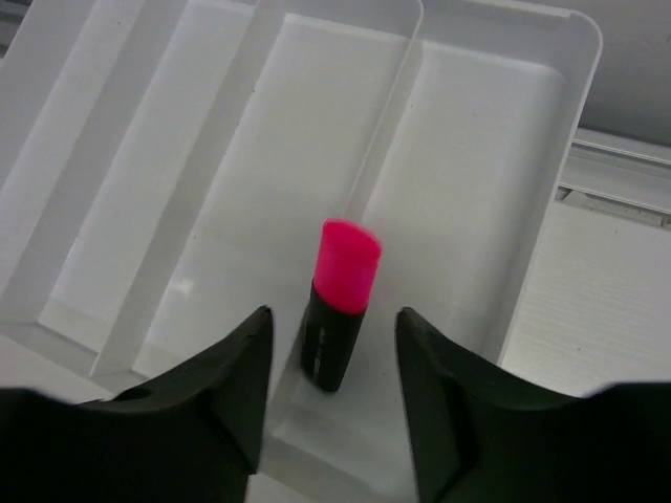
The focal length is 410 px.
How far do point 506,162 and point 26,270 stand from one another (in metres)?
0.30

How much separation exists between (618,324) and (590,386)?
35mm

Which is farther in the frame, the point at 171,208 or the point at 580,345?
the point at 171,208

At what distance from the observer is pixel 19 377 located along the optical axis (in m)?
0.27

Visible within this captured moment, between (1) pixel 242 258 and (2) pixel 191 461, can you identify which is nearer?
(2) pixel 191 461

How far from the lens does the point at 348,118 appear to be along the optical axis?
0.26 m

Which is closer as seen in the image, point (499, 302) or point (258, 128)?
point (499, 302)

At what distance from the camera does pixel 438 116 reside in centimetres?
24.6

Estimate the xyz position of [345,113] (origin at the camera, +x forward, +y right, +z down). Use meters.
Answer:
(0.257, 0.001, -0.089)

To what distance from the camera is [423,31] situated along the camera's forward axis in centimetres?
24.6

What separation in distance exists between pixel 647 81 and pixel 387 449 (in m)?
0.24

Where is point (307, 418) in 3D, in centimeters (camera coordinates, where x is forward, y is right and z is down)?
(22.7, -2.0, 9.0)

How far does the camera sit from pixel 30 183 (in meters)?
0.29

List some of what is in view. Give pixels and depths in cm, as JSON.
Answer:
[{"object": "pink-capped black highlighter", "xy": [338, 304], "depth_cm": 18.1}]

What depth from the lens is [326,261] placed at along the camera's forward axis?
0.580ft

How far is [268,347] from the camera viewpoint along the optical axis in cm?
13.5

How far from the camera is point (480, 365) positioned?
0.09 metres

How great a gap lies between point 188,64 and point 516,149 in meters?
0.23
